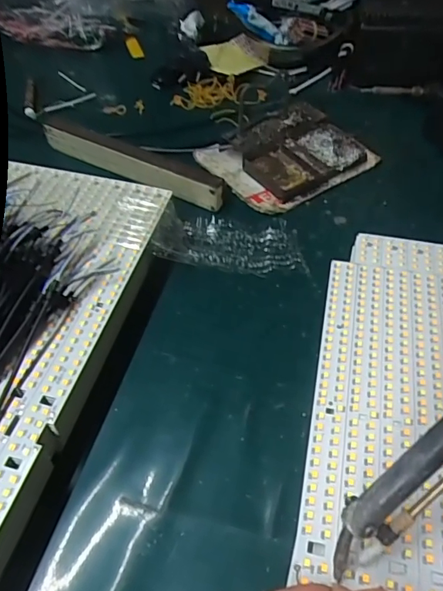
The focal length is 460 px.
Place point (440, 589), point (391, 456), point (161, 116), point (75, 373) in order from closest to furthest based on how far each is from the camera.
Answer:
point (440, 589) < point (391, 456) < point (75, 373) < point (161, 116)

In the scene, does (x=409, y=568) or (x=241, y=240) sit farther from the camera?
(x=241, y=240)

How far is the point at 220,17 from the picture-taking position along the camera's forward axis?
2.148 ft

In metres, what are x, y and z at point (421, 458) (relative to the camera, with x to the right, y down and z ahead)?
(0.079, 0.064, 0.183)

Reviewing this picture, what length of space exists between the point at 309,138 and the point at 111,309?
293 millimetres

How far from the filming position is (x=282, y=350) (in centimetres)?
32.9

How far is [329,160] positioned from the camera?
45.0cm

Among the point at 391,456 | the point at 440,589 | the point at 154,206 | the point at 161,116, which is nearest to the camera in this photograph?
the point at 440,589

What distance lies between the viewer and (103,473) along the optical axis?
0.893 feet

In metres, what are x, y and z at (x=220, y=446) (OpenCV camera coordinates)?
(-0.001, 0.092, 0.283)

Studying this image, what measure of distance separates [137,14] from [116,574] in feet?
2.24

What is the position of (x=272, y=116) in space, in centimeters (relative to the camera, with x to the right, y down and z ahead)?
(5.2, -18.4, 47.5)

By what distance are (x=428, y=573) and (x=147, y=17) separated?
0.72 m

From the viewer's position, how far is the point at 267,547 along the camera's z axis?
247 millimetres

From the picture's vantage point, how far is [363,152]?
45.9 centimetres

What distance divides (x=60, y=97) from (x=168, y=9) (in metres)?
0.26

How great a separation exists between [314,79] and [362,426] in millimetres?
460

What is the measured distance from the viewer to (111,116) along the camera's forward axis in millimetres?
515

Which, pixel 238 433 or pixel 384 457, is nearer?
pixel 384 457

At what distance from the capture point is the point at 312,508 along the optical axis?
0.746 feet

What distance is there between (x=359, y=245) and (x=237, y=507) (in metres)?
0.20

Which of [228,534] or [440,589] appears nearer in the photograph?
[440,589]

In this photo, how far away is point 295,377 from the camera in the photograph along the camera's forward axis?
315 mm
